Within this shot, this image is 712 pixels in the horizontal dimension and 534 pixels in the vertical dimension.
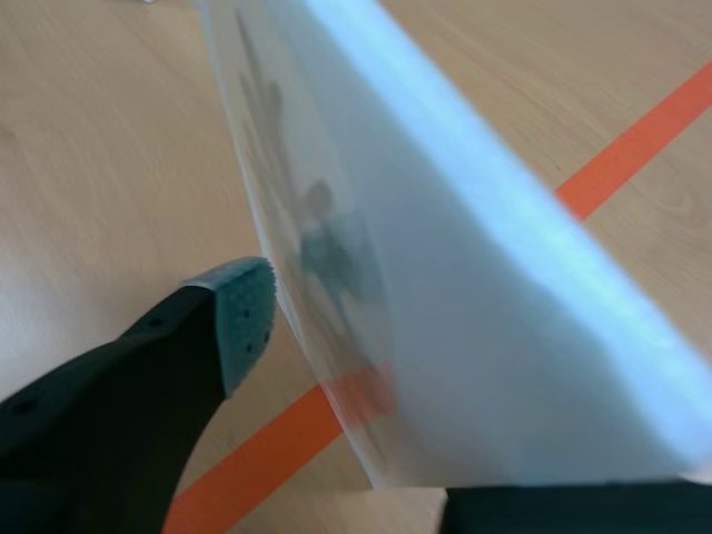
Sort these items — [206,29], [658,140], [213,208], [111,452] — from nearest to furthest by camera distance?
[111,452], [213,208], [658,140], [206,29]

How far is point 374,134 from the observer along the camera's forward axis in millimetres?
193

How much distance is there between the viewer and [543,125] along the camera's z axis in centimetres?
24.4

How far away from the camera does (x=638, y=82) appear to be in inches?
10.44

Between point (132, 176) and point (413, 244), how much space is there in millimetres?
148

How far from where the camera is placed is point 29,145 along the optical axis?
0.735 ft

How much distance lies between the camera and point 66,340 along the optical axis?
17.5cm

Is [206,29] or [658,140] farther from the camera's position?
[206,29]

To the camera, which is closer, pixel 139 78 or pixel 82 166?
pixel 82 166

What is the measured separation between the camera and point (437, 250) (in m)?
0.167

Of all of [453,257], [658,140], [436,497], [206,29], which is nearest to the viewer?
[436,497]

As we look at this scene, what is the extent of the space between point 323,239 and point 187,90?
0.484ft

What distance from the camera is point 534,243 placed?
7.78 inches

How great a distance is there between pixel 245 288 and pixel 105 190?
157mm

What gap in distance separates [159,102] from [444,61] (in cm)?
17.0

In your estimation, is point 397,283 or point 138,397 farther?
point 397,283

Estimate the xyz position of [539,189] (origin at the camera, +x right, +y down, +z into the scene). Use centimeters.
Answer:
(9.0, -3.9, 22.1)

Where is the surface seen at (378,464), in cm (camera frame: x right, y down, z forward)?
(0.5, 6.8, 14.9)

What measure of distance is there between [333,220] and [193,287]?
9.0 centimetres

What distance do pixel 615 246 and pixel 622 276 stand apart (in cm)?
1.6

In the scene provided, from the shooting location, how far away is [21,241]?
19.6 cm

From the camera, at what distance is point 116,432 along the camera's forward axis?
2.50 inches

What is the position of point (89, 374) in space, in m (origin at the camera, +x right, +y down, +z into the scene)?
(-0.039, 0.015, 0.061)
